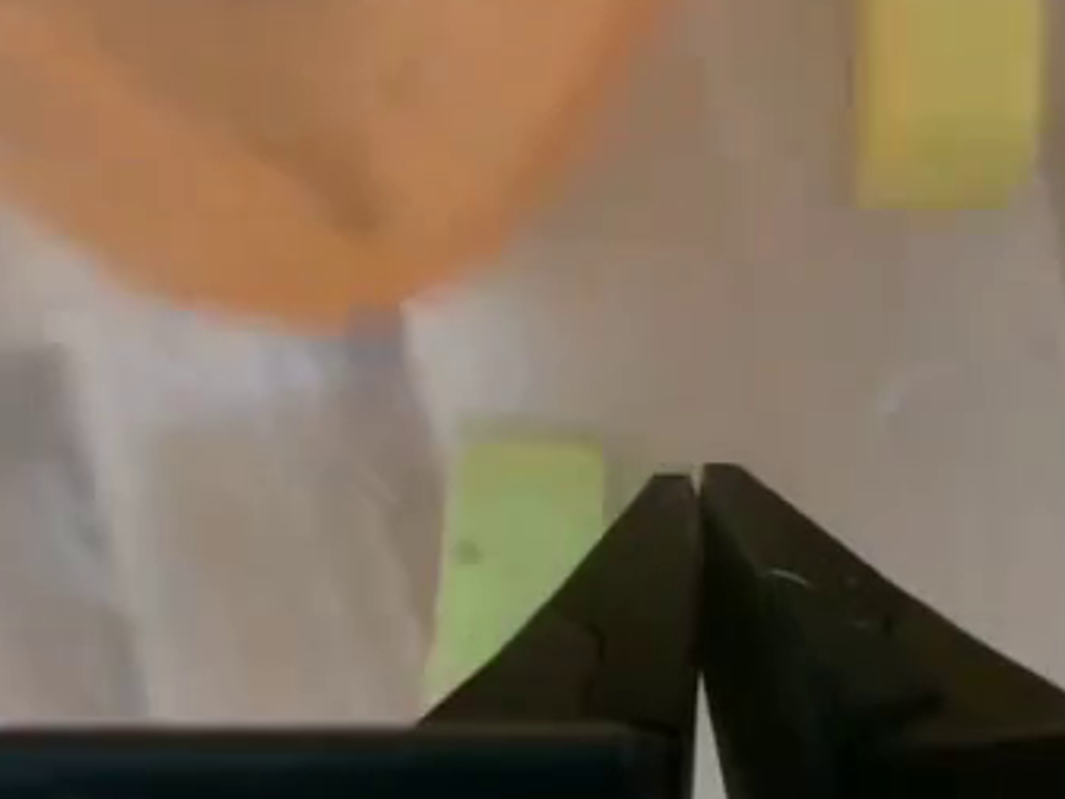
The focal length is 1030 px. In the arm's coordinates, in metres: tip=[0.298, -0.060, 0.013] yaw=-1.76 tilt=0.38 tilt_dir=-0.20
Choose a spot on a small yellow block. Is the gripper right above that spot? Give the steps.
Small yellow block: pixel (515, 559)
Spot straight below the gripper: (688, 488)
Gap right in the picture ~ -0.021 m
Gap up in the picture ~ -0.008 m
Picture right, in the arm's axes = (cos(yaw), sin(yaw)) = (cos(-1.76), sin(-1.76)) = (-0.188, -0.982)
Picture up, in the arm's axes = (-sin(yaw), cos(yaw)) = (0.982, -0.188)
Move = gap right * picture right + gap up * picture up = -0.021 * (-0.188, -0.982) + (-0.008) * (0.982, -0.188) = (-0.004, 0.022) m
Target = tip + move = (0.298, -0.060) + (-0.004, 0.022) = (0.294, -0.038) m
Length of the move = sqrt((-0.004)**2 + 0.022**2) = 0.022 m
Lined up (within 0.02 m)? 0.022 >= 0.02, so no
